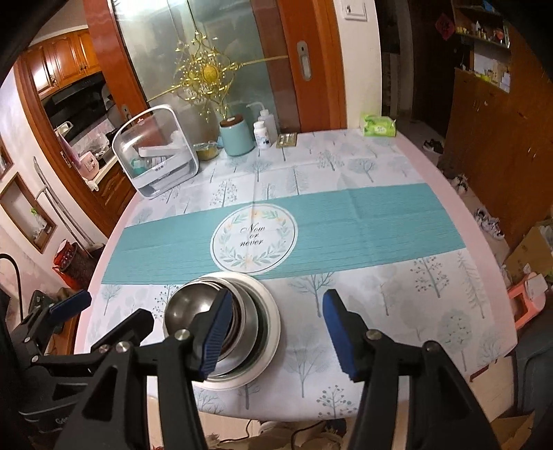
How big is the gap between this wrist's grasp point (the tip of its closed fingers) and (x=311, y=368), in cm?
23.5

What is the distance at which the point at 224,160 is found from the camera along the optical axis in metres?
0.74

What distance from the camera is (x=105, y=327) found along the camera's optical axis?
1.234 ft

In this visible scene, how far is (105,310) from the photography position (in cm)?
40.9

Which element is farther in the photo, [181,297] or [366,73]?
[366,73]

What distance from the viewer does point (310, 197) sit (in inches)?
20.57

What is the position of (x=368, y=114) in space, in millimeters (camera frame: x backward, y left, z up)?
(-693, -368, 500)

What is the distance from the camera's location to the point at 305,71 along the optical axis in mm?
592

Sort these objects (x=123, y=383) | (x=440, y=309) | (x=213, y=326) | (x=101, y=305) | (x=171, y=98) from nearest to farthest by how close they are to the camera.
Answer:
(x=123, y=383)
(x=213, y=326)
(x=440, y=309)
(x=101, y=305)
(x=171, y=98)

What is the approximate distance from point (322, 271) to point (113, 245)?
26.83 inches

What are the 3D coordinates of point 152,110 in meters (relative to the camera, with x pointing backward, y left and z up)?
(-0.531, 0.429, 0.435)

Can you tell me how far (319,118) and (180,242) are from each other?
0.69 metres

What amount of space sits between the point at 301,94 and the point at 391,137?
38.6 cm

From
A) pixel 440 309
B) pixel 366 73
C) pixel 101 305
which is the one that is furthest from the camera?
pixel 366 73

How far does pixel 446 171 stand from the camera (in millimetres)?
1510

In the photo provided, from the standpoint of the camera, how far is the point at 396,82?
211.3cm

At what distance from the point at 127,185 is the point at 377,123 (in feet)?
6.11

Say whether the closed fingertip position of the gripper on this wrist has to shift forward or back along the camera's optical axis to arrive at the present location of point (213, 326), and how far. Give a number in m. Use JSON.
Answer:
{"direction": "back", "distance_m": 0.042}

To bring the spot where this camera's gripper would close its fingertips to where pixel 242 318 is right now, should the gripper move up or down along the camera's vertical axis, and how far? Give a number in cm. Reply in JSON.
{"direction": "down", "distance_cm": 8.1}

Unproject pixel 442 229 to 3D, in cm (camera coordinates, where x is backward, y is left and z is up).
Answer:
(-38.6, -38.8, 2.1)

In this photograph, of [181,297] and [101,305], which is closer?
[181,297]

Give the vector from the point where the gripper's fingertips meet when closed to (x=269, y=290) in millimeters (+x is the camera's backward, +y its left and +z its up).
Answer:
(-256, 16, -60)

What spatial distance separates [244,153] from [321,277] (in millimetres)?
560

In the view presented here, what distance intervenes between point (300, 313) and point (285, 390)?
5.44 inches

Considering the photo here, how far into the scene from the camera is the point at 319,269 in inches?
15.53

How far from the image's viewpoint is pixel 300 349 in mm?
309
